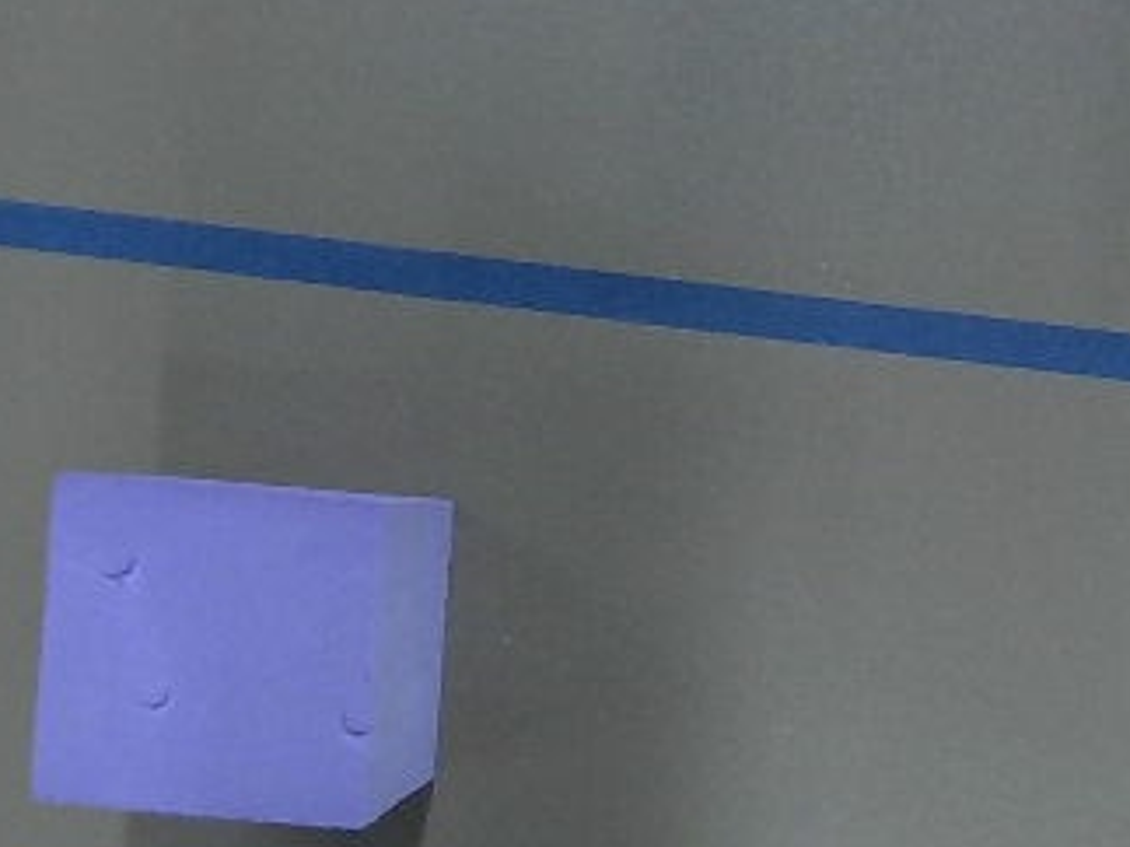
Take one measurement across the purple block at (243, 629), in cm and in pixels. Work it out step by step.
Actual size ≈ 6.0 cm
Edge pixels: (230, 815), (254, 484)
Size in the image = sqrt((254 - 230)^2 + (815 - 484)^2) = 332 px
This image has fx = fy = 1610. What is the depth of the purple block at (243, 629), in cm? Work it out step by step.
Distance = focal length * actual size / size in the image = 1610 * 6.0 / 332 = 29.1 cm
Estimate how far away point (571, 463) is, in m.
0.35
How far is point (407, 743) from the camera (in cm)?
32.3
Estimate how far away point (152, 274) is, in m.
0.35
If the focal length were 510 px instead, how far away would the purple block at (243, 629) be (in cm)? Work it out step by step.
Distance = focal length * actual size / size in the image = 510 * 6.0 / 332 = 9.2 cm
